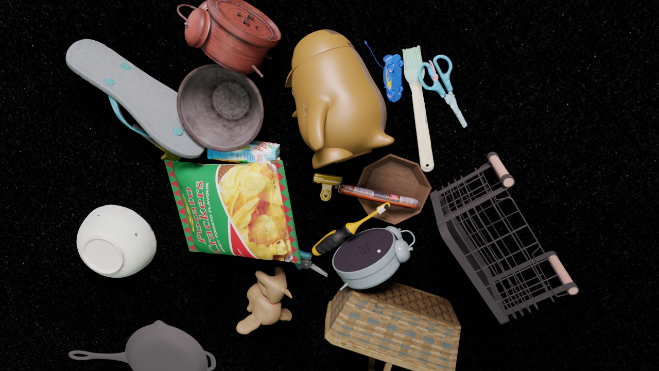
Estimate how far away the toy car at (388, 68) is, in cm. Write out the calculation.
Edges: (366, 41), (392, 102)
Actual span parallel to the image plane ≈ 10.7 cm
Span in pixels = √((392 - 366)² + (102 - 41)²) = 66 px
Focal length ≈ 470 px
Depth = focal length × actual span / span in pixels = 470 × 10.7 / 66 = 76.2 cm
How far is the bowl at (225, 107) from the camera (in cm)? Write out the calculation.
Edges: (216, 64), (216, 150)
Actual span parallel to the image plane ≈ 14.6 cm
Span in pixels = 150 - 64 = 86 px
Depth = focal length × actual span / span in pixels = 470 × 14.6 / 86 = 79.8 cm
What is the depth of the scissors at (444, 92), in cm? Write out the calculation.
Edges: (444, 54), (462, 127)
Actual span parallel to the image plane ≈ 12.2 cm
Span in pixels = √((462 - 444)² + (127 - 54)²) = 75 px
Depth = focal length × actual span / span in pixels = 470 × 12.2 / 75 = 76.5 cm
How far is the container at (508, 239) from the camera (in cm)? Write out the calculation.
Edges: (490, 152), (574, 295)
Actual span parallel to the image plane ≈ 27.7 cm
Span in pixels = √((574 - 490)² + (295 - 152)²) = 166 px
Depth = focal length × actual span / span in pixels = 470 × 27.7 / 166 = 78.4 cm
